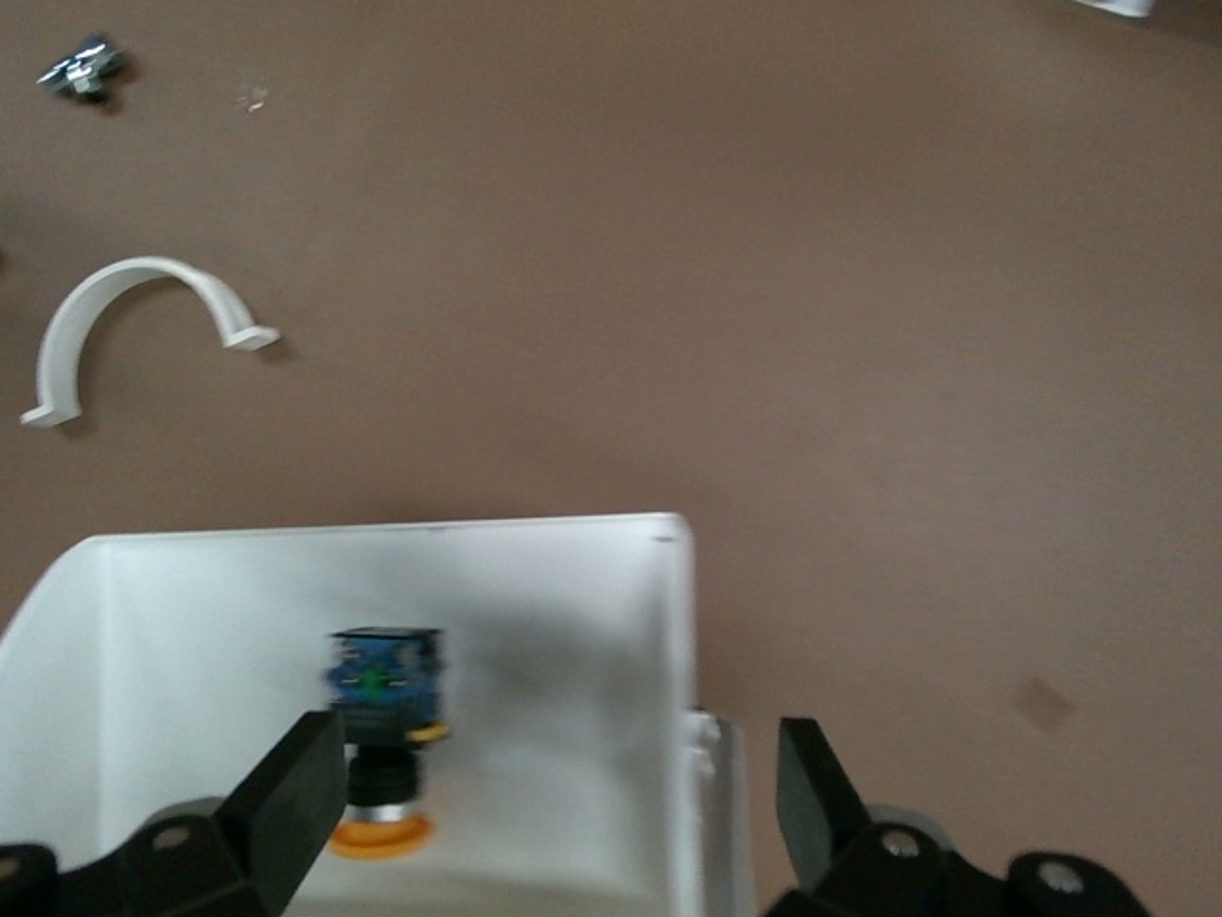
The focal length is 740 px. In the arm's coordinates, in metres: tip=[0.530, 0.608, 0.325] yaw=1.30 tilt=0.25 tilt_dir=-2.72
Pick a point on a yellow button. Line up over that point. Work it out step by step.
Yellow button: at (388, 719)
Where the gripper would land: (638, 636)
Error right in the picture: about -0.090 m
Error up in the picture: about -0.027 m
Picture right, in the arm's axes = (cos(yaw), sin(yaw)) = (cos(1.30), sin(1.30)) = (0.267, 0.964)
Picture up, in the arm's axes = (-sin(yaw), cos(yaw)) = (-0.964, 0.267)
Move = error right * picture right + error up * picture up = -0.090 * (0.267, 0.964) + (-0.027) * (-0.964, 0.267) = (0.002, -0.094) m
New position = tip + move = (0.530, 0.608) + (0.002, -0.094) = (0.532, 0.514) m
Length of the move = sqrt(0.002^2 + (-0.094)^2) = 0.094 m
Lined up to begin with (within 0.02 m)? 0.094 >= 0.02, so no
